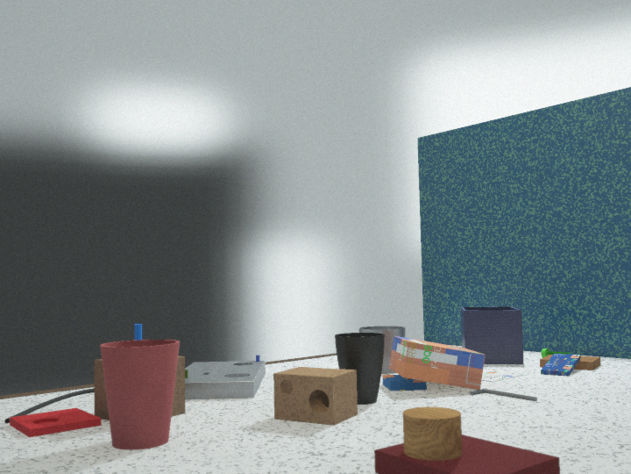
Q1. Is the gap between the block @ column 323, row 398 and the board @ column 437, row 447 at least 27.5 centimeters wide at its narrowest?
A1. No

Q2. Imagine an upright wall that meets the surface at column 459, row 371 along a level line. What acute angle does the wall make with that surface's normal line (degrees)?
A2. 90

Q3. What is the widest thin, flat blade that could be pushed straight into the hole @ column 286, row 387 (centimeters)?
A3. 1.6

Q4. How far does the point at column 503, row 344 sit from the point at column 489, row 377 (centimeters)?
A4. 16.1

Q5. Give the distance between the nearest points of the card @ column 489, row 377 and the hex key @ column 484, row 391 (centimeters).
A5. 8.4

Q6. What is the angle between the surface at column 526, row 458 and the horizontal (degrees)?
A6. 0

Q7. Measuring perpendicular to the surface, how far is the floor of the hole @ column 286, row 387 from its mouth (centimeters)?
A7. 0.4

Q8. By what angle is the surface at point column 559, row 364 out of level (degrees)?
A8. 10

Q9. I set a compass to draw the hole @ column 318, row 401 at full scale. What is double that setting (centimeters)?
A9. 2.5

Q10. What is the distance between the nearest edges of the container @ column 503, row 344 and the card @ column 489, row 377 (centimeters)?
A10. 8.6

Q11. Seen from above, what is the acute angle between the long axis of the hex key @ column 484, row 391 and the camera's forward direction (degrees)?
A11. 35

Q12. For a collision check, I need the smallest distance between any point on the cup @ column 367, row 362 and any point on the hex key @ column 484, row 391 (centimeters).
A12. 12.2

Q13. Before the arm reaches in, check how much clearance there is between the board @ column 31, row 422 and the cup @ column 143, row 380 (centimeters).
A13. 7.1

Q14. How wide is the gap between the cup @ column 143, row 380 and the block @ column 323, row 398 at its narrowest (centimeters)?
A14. 11.7

